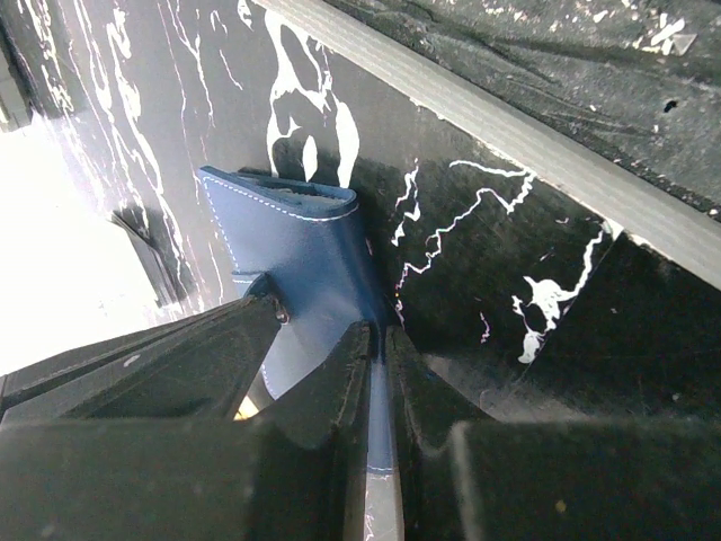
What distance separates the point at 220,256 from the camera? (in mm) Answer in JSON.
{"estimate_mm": 245}

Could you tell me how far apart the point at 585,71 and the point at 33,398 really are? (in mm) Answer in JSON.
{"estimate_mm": 159}

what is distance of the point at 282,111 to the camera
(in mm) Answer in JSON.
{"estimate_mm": 142}

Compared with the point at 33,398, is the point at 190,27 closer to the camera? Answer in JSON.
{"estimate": false}

